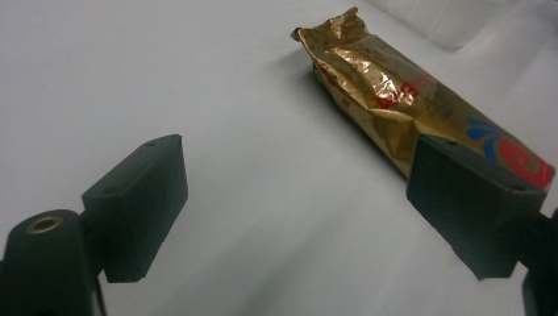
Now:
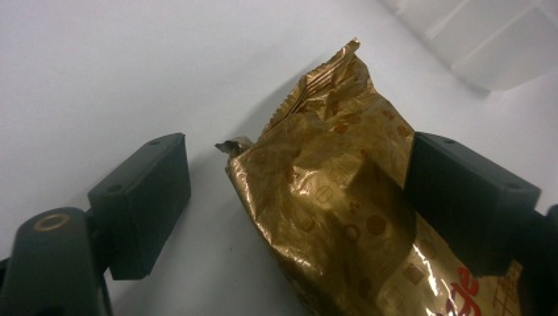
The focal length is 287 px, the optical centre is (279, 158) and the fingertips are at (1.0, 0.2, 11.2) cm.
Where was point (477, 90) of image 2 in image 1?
[447, 48]
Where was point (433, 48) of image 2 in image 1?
[412, 26]
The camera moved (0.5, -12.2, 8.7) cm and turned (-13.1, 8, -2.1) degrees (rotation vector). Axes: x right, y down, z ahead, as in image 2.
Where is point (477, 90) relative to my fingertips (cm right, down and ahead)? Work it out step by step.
In image 1: (447, 48)
Lens distortion: small
With the camera's turn undone = (447, 48) rotated by (13.1, -8, 2.1) degrees = (418, -18)
Shift in y = -18 - 90 = -108 px
Pixels from centre = -18 - 158 = -176 px
Depth = (focal length * move down - pixels from centre * move ahead) / shift = (287 * (-12.2) - (-176) * 8.7) / (-108) = (-3501.4 - (-1531.2)) / (-108) = -1970.2 / (-108) = 18.2 cm
Right of the camera: about 12.7 cm
Down from the camera: about -4.4 cm
Offset = (right, down, depth) - fingertips = (12.7, -4.4, 18.2) - (1.0, 0.2, 11.2) = (11.7, -4.6, 7.0) cm
Is that point where the fingertips would close? no
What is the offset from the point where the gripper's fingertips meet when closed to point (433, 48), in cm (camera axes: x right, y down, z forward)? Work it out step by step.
In image 1: (412, 26)
Lens distortion: small
With the camera's turn undone = (412, 26) rotated by (13.1, -8, 2.1) degrees = (387, -48)
Shift in y = -48 - 48 = -96 px
Pixels from centre = -48 - 158 = -206 px
Depth = (focal length * move down - pixels from centre * move ahead) / shift = (287 * (-12.2) - (-206) * 8.7) / (-96) = (-3501.4 - (-1792.2)) / (-96) = -1709.2 / (-96) = 17.8 cm
Right of the camera: about 9.7 cm
Down from the camera: about -6.9 cm
Offset = (right, down, depth) - fingertips = (9.7, -6.9, 17.8) - (1.0, 0.2, 11.2) = (8.7, -7.1, 6.6) cm
Is that point where the fingertips would close? no
